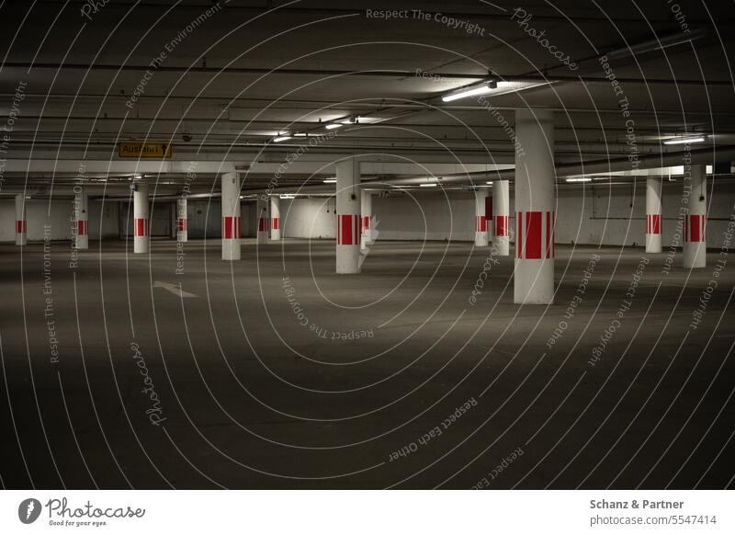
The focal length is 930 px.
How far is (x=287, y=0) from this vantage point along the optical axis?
34.7 feet

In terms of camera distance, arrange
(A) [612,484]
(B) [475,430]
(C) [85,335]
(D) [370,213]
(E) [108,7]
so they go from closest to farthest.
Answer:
(A) [612,484] → (B) [475,430] → (E) [108,7] → (C) [85,335] → (D) [370,213]

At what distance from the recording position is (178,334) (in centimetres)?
1580

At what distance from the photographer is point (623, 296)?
73.5ft

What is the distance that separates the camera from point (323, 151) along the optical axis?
31.2 m

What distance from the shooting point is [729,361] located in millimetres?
12508

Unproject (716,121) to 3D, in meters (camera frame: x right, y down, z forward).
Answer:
(9.08, -3.79, 24.14)

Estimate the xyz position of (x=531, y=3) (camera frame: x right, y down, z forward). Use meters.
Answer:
(1.84, -2.97, 10.41)

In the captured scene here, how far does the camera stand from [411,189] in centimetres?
6091

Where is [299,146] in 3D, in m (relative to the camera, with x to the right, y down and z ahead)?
(-2.29, -4.04, 30.95)

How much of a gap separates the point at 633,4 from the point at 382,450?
610cm

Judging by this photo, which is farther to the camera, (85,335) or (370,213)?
(370,213)

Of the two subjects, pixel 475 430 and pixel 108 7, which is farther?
pixel 108 7

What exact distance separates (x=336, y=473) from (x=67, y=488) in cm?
199

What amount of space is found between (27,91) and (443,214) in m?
58.4

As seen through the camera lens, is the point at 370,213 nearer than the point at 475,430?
No

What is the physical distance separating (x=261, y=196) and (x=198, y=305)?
163ft

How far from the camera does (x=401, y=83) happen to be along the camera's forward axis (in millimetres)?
16938

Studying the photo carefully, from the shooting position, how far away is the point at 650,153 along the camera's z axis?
33.5 metres

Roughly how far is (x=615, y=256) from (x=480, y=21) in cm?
3411

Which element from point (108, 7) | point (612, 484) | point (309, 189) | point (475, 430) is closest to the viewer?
point (612, 484)

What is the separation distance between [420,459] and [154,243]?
65981mm

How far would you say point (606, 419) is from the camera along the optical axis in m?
9.09
